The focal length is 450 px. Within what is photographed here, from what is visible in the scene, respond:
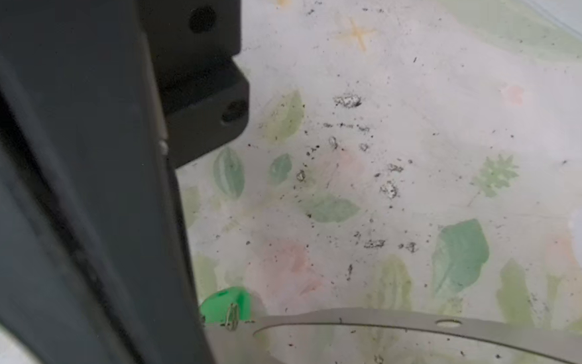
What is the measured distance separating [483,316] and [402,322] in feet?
0.151

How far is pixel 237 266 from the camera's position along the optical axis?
0.256m

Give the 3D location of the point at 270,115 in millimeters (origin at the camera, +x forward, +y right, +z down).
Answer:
(311, -14, -39)

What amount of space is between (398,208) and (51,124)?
0.784 ft

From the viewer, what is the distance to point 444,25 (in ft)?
1.162

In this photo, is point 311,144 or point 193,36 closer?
point 193,36

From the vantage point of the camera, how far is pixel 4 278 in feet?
0.169

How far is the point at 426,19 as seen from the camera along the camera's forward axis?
357 mm

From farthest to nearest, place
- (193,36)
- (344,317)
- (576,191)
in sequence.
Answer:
1. (576,191)
2. (344,317)
3. (193,36)

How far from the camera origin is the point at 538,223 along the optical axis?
26.9 cm

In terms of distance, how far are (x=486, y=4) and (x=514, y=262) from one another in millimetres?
204

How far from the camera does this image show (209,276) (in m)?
0.253

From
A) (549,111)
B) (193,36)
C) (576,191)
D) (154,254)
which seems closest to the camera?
(154,254)

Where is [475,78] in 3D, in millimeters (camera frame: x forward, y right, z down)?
(328, 131, -66)

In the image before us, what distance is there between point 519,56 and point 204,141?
11.74 inches

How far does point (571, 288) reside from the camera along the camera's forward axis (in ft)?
0.813

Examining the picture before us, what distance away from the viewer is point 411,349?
23.1 centimetres

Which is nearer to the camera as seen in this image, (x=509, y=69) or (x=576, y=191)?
(x=576, y=191)

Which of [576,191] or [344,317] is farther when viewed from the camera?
[576,191]

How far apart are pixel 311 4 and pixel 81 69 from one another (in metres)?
0.329

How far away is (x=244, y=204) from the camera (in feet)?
0.909

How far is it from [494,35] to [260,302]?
256 millimetres

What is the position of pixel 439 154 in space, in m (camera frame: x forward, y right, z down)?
(0.295, 0.096, -0.015)
